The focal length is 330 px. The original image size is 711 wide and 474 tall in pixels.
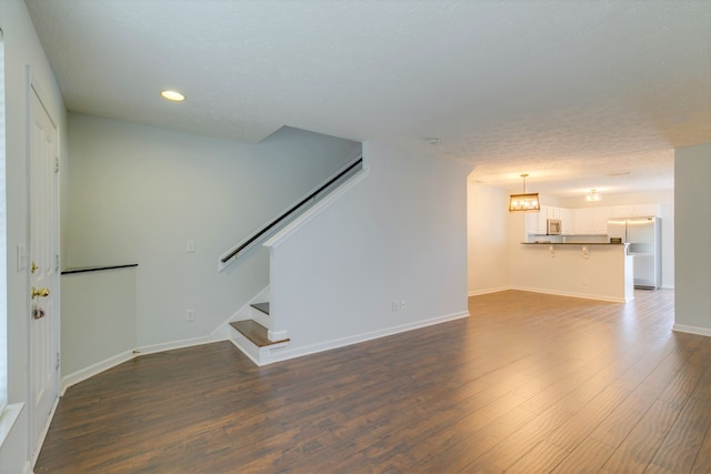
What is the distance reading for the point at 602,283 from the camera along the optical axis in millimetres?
6645

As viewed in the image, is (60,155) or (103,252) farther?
(103,252)

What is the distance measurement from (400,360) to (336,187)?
2.67m

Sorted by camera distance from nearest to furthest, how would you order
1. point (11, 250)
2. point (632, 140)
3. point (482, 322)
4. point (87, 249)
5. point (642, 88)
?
point (11, 250)
point (642, 88)
point (87, 249)
point (632, 140)
point (482, 322)

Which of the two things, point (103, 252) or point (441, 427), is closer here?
point (441, 427)

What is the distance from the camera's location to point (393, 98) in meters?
2.81

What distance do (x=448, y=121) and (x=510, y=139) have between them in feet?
3.36

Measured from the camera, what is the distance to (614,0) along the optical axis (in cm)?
162

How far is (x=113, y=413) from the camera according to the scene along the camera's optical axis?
7.75 feet

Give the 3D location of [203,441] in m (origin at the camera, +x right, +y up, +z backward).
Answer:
(-0.95, -1.28, -2.05)

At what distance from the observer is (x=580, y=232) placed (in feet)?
30.5

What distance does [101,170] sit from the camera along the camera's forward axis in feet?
10.9

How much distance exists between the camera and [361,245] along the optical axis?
4043mm

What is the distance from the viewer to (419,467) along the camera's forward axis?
1801mm

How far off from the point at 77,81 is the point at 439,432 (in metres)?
3.68

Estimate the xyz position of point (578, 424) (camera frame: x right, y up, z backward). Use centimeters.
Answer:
(149, -126, -220)

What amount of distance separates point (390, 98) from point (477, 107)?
81 cm

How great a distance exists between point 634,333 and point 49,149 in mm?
6440

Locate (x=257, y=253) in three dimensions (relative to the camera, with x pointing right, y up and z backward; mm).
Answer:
(-1301, -220, -4332)

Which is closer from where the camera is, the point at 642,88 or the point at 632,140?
the point at 642,88

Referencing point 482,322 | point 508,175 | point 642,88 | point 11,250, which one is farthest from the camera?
point 508,175

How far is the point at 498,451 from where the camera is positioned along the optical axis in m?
1.93

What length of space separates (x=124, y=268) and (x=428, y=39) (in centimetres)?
349
